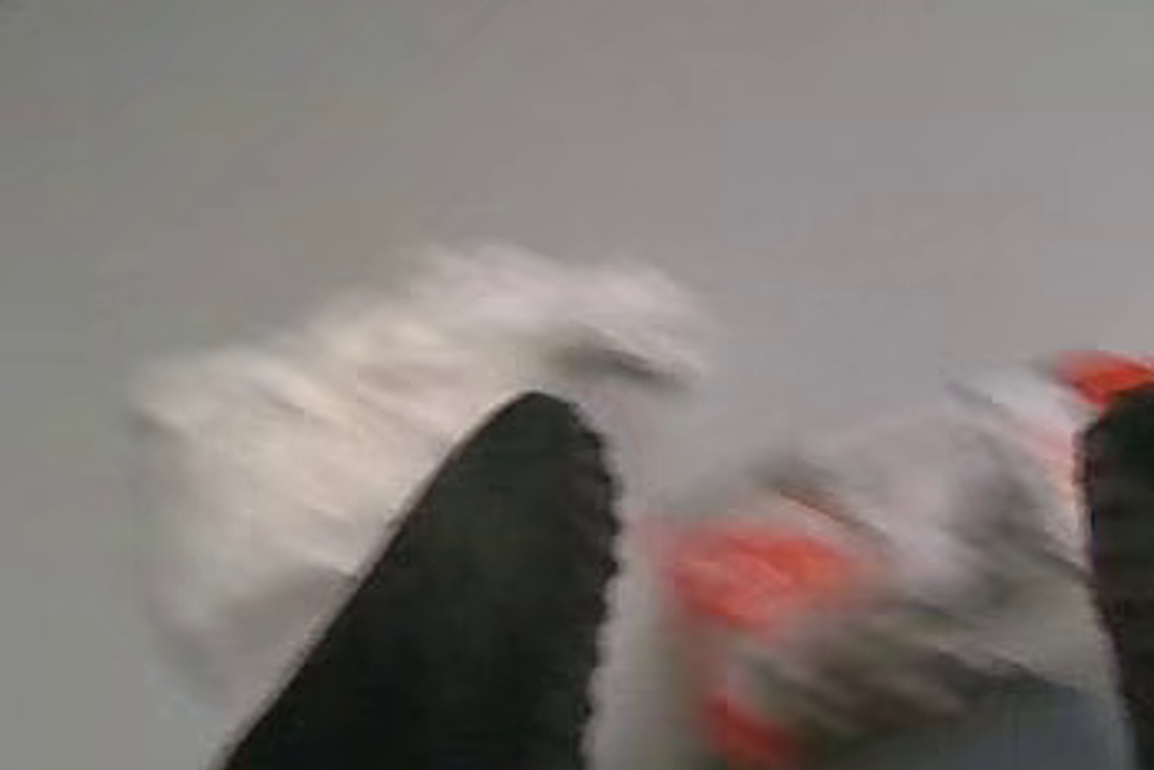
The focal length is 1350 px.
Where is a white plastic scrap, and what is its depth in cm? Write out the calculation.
Pixel: (299, 441)
Edge pixels: (153, 566), (585, 267)
Apparent size = √((585 − 153)² + (566 − 267)²) = 525 px
True size ≈ 9.5 cm
Depth = focal length × true size ÷ apparent size = 1350 × 9.5 ÷ 525 = 24.4 cm
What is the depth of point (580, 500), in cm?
9.1
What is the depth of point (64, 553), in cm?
23.7
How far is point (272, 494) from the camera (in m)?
0.22
